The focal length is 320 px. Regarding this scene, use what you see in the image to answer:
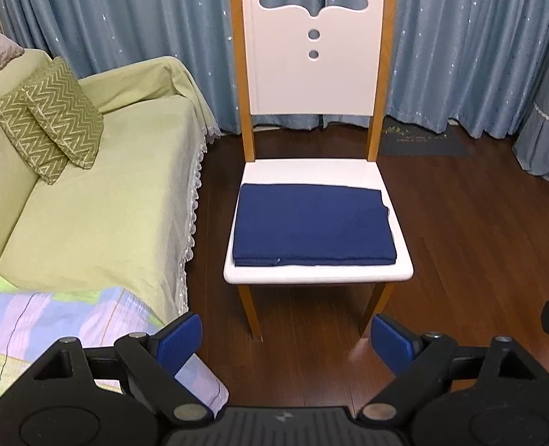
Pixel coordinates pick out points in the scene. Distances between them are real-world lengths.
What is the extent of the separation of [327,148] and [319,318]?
2.862ft

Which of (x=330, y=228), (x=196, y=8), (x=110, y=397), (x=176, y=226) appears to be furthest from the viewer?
(x=196, y=8)

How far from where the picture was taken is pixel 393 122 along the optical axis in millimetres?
1699

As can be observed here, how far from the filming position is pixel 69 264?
71.9 centimetres

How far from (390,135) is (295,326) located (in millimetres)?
1162

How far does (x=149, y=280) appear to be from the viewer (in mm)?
702

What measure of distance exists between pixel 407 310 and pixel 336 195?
0.537m

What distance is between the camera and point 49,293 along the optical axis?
630 millimetres

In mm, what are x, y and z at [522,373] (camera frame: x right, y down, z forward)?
(70, 41, 64)

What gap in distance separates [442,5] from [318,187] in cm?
121.8

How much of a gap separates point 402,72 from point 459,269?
3.340 ft

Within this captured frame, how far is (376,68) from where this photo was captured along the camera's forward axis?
684mm

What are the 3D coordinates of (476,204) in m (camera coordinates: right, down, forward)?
(0.941, -0.103, 1.302)

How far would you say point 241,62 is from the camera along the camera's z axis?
27.41 inches

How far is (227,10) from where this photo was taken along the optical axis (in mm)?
1196

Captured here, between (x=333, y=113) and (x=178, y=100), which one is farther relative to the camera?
(x=178, y=100)

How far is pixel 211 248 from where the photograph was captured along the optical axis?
1.210m

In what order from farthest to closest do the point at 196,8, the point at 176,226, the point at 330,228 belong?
1. the point at 196,8
2. the point at 176,226
3. the point at 330,228

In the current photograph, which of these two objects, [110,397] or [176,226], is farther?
[176,226]

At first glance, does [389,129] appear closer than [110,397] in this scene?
No

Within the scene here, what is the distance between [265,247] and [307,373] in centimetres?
47.1

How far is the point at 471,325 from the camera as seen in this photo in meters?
0.943

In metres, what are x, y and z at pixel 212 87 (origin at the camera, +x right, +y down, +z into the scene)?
(-0.300, -0.658, 1.446)
